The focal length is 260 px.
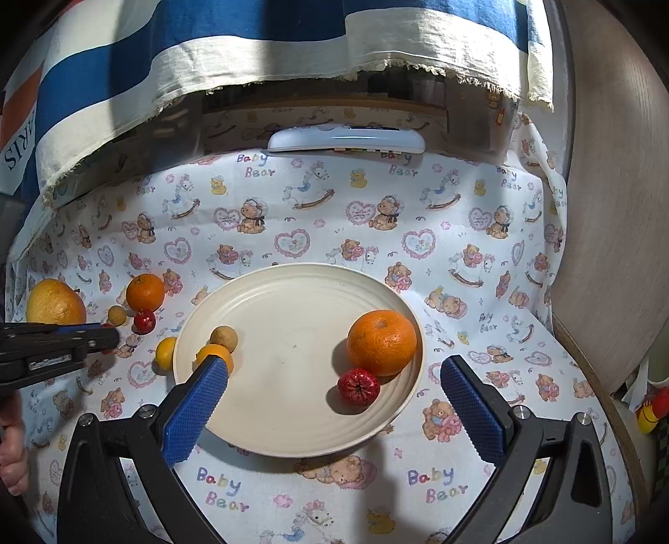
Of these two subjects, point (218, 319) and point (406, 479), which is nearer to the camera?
point (406, 479)

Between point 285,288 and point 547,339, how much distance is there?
31.7 cm

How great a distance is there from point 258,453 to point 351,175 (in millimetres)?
225

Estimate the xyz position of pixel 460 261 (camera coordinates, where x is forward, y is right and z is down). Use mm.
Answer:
(252, 135, -22)

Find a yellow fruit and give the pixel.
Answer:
[211, 352]

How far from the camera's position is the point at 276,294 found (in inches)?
9.97

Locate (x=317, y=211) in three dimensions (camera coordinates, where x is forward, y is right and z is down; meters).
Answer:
(0.241, -0.017, -0.068)

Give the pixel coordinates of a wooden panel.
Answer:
[619,209]

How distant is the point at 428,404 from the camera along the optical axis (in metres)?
0.163

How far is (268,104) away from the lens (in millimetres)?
287

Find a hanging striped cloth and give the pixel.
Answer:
(251, 50)

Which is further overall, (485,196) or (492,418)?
(485,196)

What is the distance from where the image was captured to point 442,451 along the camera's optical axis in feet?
0.432

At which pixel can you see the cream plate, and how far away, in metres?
(288,318), 0.231 metres

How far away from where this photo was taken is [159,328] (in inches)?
8.79

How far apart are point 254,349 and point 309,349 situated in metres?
0.046

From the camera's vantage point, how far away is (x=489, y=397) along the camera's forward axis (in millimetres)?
70

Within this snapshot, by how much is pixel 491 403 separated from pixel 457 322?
8.41 inches

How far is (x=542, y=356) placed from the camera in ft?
0.674

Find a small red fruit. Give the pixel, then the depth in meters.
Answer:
[359,387], 0.153 meters

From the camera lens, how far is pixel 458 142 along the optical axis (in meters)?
0.236

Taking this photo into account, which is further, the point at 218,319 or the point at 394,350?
the point at 218,319
